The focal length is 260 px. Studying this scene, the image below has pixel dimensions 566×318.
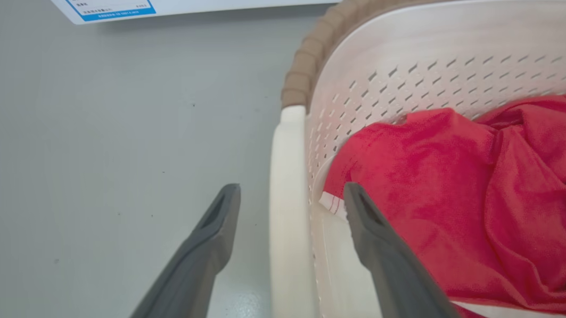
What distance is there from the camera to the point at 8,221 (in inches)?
9.35

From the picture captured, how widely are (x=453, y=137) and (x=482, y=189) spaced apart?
0.043m

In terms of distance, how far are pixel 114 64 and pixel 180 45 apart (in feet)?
0.219

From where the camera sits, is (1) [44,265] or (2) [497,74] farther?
(1) [44,265]

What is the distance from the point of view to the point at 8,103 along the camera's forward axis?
0.270 m

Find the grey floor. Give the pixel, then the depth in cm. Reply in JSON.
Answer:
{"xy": [90, 155], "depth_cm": 25.3}

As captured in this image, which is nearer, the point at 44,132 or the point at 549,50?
the point at 549,50

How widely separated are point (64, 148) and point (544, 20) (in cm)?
38.2

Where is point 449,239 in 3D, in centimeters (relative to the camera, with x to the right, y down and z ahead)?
(11.3, 5.4, 16.7)

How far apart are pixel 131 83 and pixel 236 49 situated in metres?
0.110

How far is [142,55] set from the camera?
0.875ft

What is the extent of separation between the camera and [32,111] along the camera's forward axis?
265mm

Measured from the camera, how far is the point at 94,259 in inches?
8.73

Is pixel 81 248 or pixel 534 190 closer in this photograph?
pixel 534 190

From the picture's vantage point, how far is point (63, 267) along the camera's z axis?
221 mm

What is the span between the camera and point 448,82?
17.0 cm

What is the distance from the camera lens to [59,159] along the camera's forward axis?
9.95 inches

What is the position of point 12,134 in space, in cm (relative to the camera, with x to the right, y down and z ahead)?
(-26.9, -2.4, 26.0)
